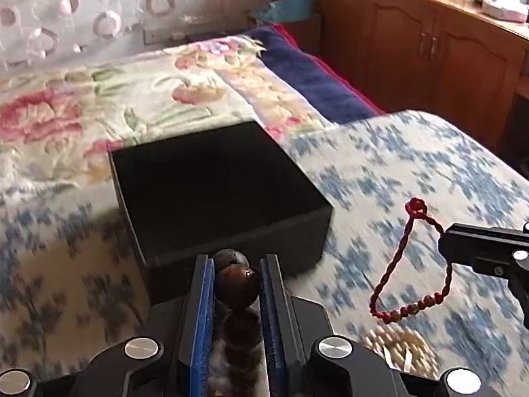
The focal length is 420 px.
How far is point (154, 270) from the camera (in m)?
0.231
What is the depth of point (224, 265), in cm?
13.2
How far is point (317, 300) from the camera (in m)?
0.276
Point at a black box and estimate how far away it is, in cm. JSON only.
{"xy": [213, 190], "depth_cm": 36.4}
